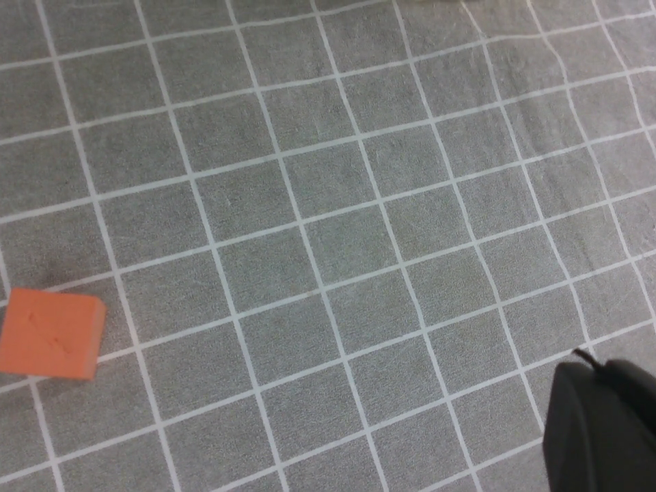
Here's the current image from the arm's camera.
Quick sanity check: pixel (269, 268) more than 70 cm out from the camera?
no
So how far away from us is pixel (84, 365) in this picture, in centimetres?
roughly 27.7 cm
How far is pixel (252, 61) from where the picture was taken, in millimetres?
roughly 360 mm
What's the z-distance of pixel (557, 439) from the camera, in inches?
roughly 4.3 in
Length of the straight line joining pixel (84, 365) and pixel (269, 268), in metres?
roughly 0.104 m
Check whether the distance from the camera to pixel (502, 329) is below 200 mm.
no
